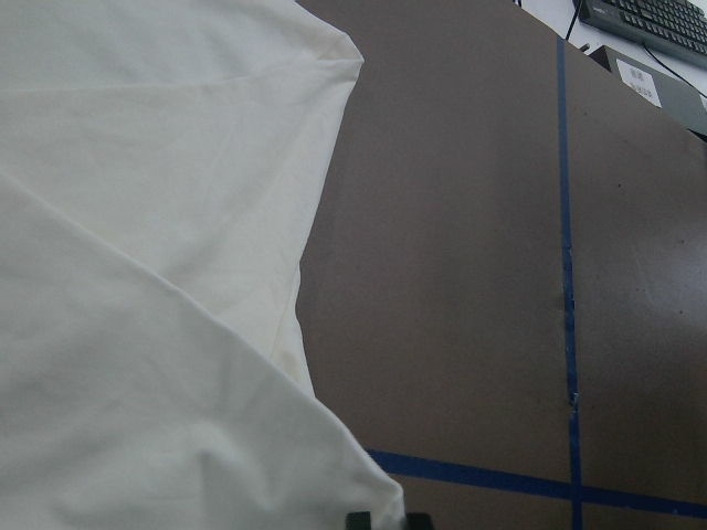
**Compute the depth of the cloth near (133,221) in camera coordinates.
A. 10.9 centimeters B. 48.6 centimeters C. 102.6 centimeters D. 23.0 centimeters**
D

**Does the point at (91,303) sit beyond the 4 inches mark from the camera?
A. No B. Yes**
B

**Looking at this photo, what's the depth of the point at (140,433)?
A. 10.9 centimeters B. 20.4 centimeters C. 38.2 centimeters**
B

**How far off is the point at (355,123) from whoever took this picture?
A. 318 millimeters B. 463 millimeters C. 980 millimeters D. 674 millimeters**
A

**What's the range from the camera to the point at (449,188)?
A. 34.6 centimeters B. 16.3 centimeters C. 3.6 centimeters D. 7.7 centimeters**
A

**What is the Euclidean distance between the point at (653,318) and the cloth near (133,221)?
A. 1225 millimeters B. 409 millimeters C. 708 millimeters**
B

